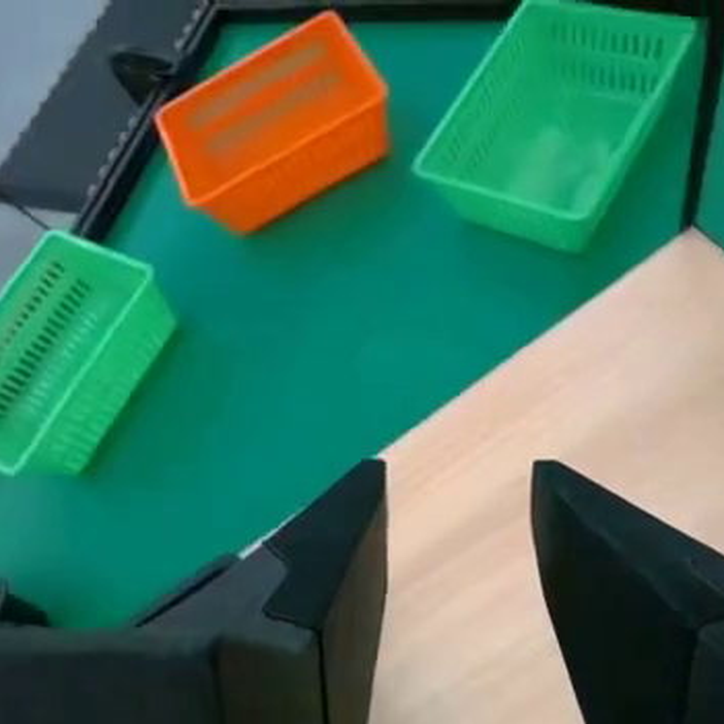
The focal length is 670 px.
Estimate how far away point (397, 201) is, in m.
0.461
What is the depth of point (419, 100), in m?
0.497
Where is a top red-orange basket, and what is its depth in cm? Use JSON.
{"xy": [277, 126], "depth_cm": 51.6}
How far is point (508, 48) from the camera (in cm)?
42.8
